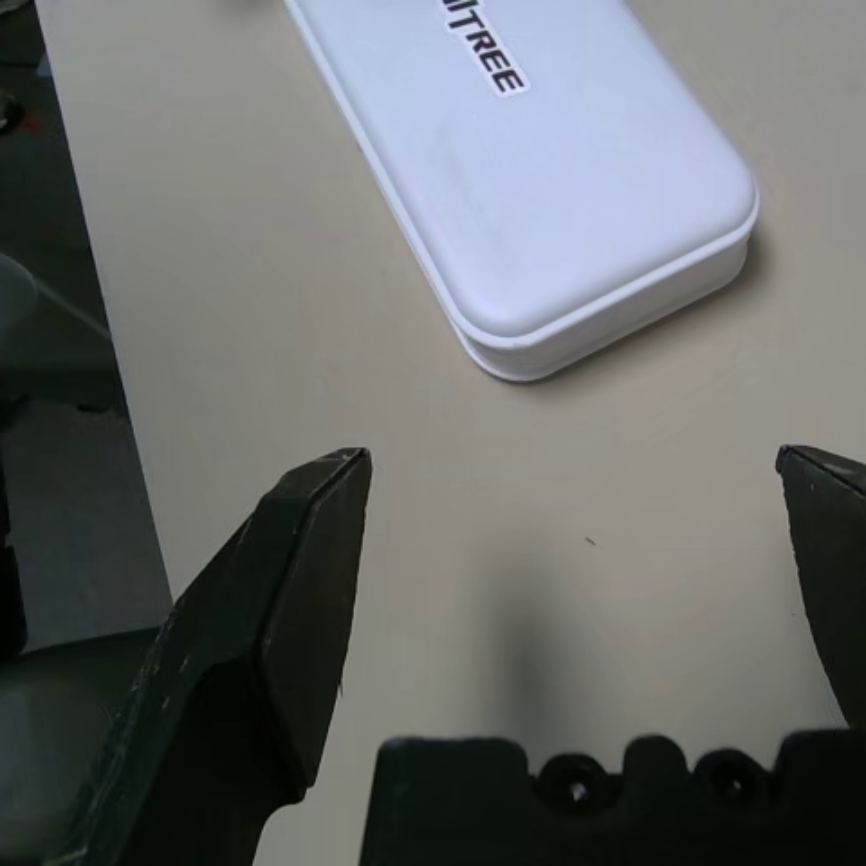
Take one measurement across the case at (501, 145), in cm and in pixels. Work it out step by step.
True size: about 8.5 cm
Edges: (388, 204), (665, 61)
Size in the image = sqrt((665 - 388)^2 + (204 - 61)^2) = 312 px
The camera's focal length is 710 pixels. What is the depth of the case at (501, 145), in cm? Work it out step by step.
Depth = focal length * true size / size in the image = 710 * 8.5 / 312 = 19.3 cm
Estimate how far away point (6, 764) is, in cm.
29.6
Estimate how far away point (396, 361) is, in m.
0.200
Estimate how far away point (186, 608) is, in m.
0.081
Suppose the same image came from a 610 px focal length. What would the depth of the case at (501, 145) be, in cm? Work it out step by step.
Depth = focal length * true size / size in the image = 610 * 8.5 / 312 = 16.6 cm
